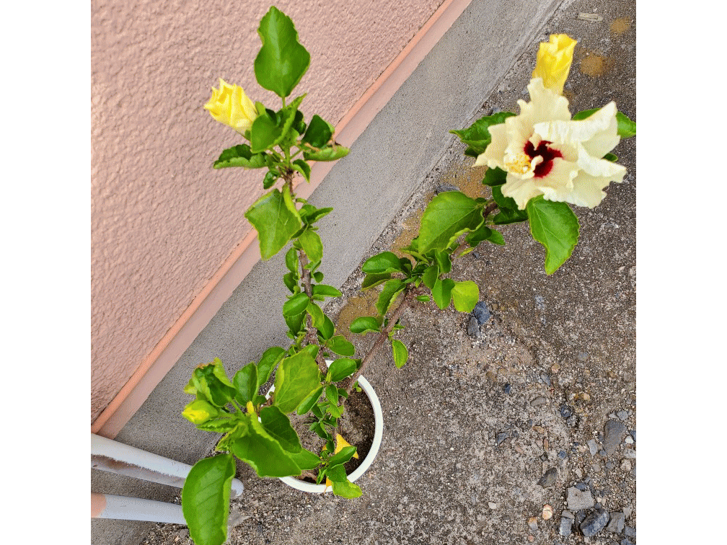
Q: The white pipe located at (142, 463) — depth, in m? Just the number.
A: 0.997
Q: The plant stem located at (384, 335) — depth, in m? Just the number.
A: 0.898
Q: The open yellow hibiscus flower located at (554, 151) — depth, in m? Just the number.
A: 0.572
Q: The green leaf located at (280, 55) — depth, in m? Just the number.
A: 0.596
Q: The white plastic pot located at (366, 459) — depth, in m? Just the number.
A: 1.055
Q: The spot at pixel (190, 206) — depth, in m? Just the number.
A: 0.945
